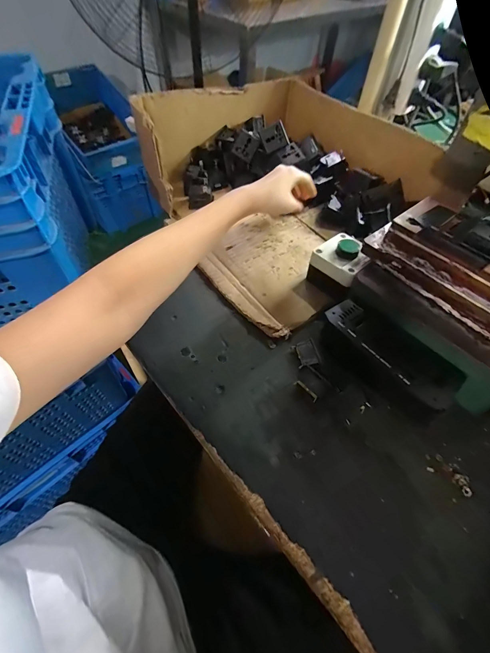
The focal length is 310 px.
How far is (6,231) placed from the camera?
0.34 metres

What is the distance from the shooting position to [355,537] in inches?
10.56

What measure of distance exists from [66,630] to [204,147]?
2.132 ft

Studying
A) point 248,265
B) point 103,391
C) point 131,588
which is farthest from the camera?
point 103,391

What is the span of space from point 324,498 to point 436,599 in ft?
0.34

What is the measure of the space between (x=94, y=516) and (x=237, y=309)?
0.33 meters

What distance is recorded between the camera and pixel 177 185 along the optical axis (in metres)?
0.57

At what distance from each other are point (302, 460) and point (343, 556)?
0.08m

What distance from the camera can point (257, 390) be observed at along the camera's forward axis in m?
0.35

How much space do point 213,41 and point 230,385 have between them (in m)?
1.40

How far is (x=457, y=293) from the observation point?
12.97 inches

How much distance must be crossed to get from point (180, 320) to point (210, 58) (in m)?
1.31

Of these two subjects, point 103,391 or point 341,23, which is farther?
point 341,23

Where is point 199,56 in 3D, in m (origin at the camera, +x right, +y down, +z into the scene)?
(-0.184, -1.088, 1.250)

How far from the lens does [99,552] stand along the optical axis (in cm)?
34.1

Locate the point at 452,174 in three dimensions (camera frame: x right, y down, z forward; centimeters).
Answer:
(27.5, -20.1, 41.1)

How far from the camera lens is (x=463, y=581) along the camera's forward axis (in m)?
0.25

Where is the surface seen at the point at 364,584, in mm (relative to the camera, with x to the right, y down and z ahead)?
(96, 207, 249)

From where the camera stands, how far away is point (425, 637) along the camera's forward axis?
231 millimetres

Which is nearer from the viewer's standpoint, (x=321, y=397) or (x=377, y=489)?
(x=377, y=489)

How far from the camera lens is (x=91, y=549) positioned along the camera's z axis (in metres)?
0.34

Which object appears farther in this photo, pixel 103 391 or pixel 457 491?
pixel 103 391

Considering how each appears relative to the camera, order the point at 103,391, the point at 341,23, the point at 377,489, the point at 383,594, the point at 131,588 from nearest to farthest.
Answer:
1. the point at 383,594
2. the point at 377,489
3. the point at 131,588
4. the point at 103,391
5. the point at 341,23
